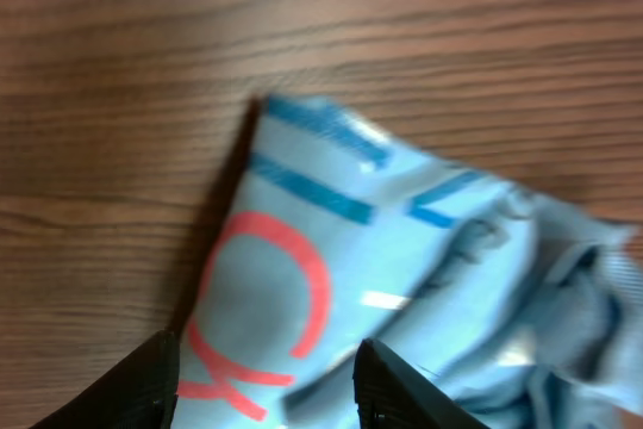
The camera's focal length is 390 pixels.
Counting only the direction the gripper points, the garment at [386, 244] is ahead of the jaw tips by 51 mm.
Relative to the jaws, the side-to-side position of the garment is 43 mm right.
